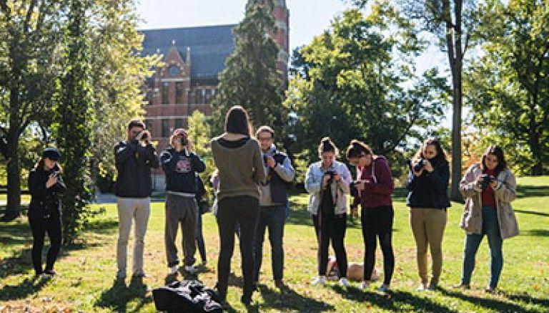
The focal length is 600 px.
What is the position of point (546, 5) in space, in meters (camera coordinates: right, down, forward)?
(15.90, -8.82, 34.97)

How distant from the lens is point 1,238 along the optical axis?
622 inches

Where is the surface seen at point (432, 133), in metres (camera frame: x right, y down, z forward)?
(11.84, -1.72, 44.94)

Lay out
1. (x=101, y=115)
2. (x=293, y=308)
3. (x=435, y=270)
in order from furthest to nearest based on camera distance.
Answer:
(x=101, y=115) → (x=435, y=270) → (x=293, y=308)

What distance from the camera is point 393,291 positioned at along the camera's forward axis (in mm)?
7875

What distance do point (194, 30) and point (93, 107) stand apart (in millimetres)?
60690

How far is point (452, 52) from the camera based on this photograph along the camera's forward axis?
27891mm

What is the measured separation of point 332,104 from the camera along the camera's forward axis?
4306 cm

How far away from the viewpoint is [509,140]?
4150 centimetres

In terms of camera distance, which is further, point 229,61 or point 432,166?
point 229,61

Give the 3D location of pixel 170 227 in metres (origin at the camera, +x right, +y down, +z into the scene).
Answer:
(-1.58, 1.07, 9.08)

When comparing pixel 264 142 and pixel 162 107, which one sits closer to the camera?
pixel 264 142

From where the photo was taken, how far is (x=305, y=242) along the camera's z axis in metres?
16.3

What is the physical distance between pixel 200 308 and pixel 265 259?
5.90m

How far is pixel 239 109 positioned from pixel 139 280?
124 inches

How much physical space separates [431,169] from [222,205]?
9.53 ft

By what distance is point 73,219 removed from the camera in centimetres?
1348

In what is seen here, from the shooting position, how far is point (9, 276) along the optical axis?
29.4 feet

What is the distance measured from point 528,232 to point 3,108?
18.5 meters

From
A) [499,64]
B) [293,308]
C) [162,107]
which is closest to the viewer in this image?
[293,308]

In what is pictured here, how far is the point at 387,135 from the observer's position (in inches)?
1678

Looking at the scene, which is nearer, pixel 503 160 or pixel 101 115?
pixel 503 160

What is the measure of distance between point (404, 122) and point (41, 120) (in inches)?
1117
